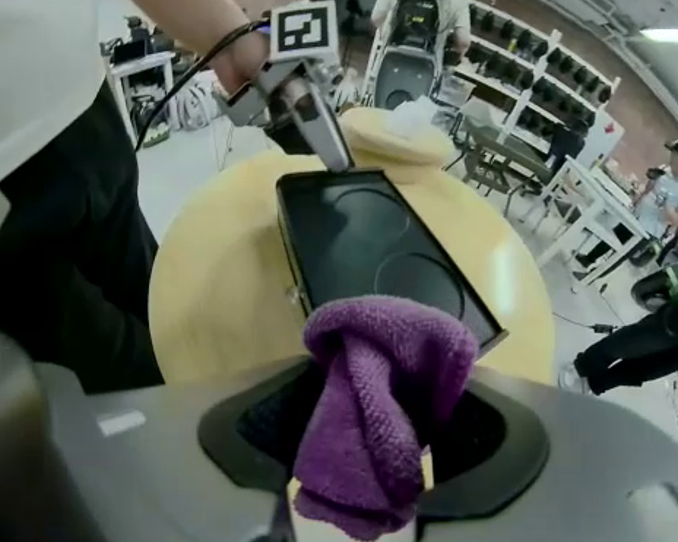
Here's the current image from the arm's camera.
Is pixel (450, 303) nearer the camera than pixel (177, 243), or is it the reverse? pixel (450, 303)
Report the point-to-point distance between the point @ (379, 253) and pixel (177, 243). Answer in centimetres. Digits only. 25.9
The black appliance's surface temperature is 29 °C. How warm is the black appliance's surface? The black appliance's surface is at 29 °C.
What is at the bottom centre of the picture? A purple cloth
Depth estimate for pixel (187, 168), please. Answer in centimetres. Digits only. 154.1
What is the depth value of the point @ (379, 253)? Answer in centimetres. Digits only. 20.4
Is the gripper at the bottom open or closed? Closed on something
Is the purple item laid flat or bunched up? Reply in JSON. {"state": "bunched up"}
